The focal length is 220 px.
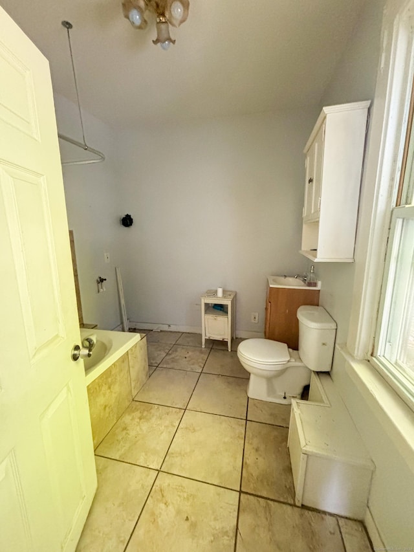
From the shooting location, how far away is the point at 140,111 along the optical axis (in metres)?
2.28

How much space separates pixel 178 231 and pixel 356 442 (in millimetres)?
2425

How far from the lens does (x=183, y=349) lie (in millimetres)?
2559

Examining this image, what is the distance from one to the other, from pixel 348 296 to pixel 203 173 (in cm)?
200

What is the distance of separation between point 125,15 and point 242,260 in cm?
208

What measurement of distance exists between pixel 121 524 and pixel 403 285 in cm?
171

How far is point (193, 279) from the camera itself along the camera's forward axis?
2.83 m

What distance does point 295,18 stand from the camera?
1.31m

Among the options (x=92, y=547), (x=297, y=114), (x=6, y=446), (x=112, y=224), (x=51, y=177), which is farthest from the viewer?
(x=112, y=224)

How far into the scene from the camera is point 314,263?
223cm

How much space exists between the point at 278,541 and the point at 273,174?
2.72m

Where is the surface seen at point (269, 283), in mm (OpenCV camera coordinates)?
(618, 70, 2174)

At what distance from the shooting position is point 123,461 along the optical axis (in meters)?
1.32

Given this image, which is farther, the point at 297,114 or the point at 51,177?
the point at 297,114

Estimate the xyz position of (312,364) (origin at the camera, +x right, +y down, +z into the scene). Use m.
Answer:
(0.75, 0.63, 1.57)

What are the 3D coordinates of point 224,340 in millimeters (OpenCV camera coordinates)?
(201, 750, 2568)

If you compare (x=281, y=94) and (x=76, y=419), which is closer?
(x=76, y=419)

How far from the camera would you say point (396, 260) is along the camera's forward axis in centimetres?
100

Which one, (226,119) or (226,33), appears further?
(226,119)

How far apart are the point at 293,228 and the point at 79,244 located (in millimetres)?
2291

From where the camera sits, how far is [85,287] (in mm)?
2359

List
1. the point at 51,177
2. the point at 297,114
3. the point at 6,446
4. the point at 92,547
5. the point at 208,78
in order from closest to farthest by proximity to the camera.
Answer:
the point at 6,446, the point at 51,177, the point at 92,547, the point at 208,78, the point at 297,114

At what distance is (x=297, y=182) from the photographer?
2357mm
